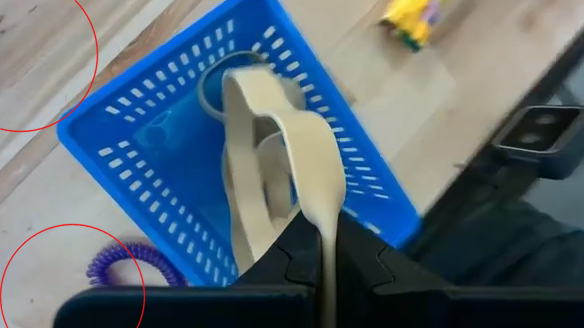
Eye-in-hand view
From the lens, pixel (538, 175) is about 22.2 centimeters away.
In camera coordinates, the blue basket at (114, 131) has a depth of 16.3 centimeters.
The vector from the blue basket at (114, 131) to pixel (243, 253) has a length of 10.3 centimeters.
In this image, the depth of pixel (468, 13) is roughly 24.2 centimeters.
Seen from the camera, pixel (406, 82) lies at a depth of 23.5 centimeters.
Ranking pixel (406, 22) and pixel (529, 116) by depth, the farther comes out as pixel (529, 116).
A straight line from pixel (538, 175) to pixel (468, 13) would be 12.7 centimeters long.
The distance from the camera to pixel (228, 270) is 19.2 centimeters.
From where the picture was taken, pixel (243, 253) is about 20.3 centimeters away.
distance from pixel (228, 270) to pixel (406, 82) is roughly 17.7 centimeters
